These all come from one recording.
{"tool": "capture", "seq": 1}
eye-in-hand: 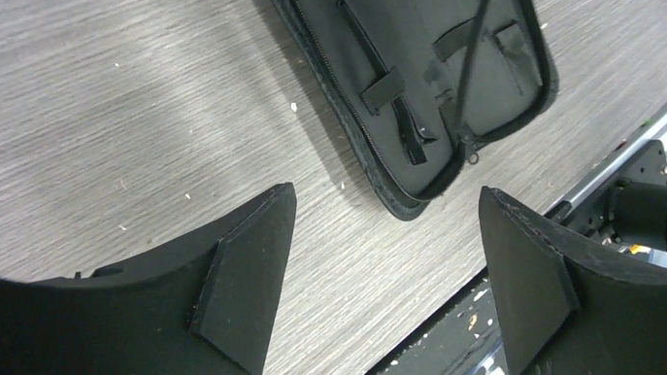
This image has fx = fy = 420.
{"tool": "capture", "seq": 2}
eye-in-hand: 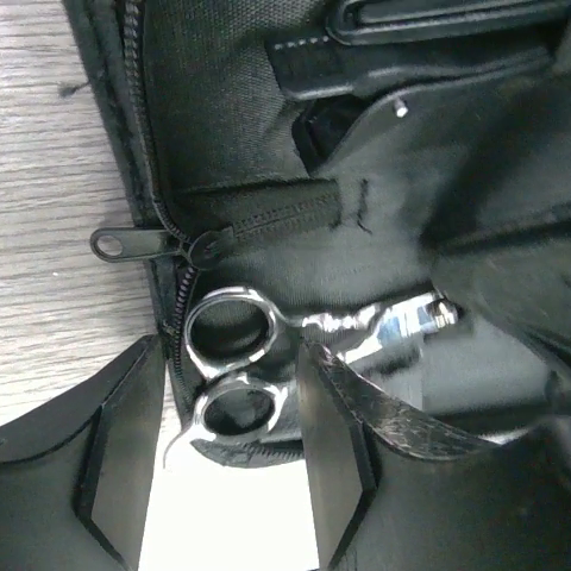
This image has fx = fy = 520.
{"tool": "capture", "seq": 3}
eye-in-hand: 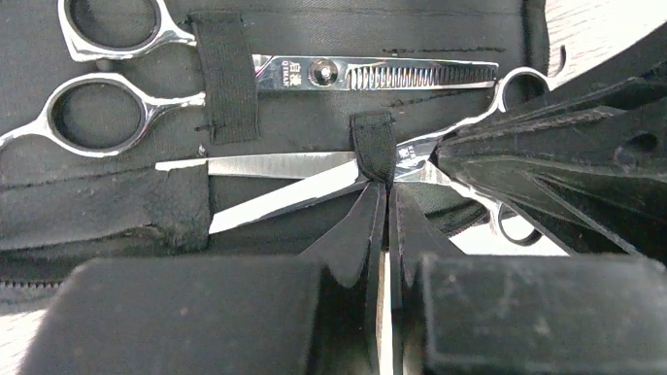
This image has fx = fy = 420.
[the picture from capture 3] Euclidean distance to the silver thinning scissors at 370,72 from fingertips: 5cm.
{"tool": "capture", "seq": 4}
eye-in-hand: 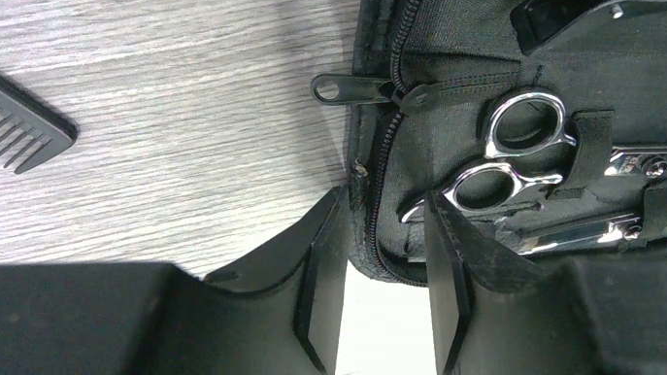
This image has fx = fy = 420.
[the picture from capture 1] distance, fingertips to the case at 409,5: 19cm.
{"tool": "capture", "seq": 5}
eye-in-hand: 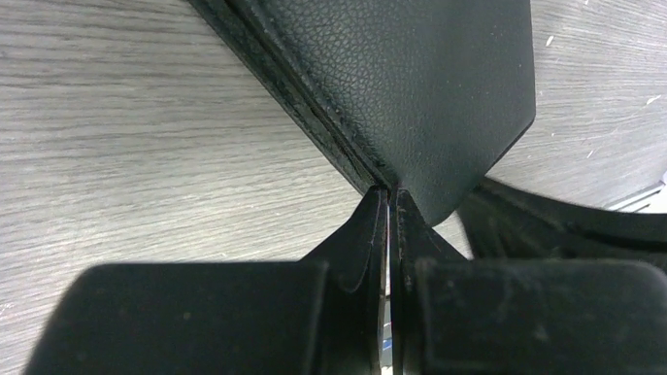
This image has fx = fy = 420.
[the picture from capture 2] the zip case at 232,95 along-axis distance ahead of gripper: 3cm.
